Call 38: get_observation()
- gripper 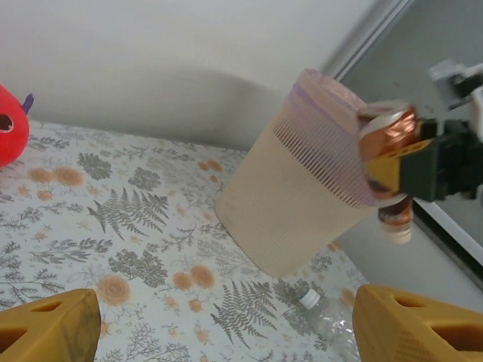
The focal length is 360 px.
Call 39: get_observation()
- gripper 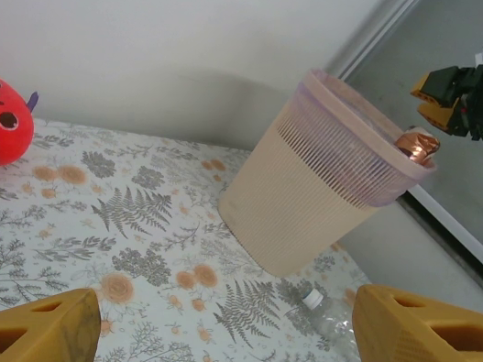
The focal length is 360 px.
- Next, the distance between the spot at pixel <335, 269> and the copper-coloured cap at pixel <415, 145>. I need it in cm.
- 35.6 cm
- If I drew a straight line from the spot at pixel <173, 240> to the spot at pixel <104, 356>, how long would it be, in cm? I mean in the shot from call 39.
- 21.1 cm
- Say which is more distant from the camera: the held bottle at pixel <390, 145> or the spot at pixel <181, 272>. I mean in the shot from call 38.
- the spot at pixel <181, 272>
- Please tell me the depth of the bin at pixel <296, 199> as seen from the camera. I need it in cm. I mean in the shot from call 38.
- 58.0 cm
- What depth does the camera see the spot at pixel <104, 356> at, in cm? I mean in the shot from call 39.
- 37.3 cm
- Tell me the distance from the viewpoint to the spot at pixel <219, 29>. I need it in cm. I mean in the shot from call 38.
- 70.8 cm
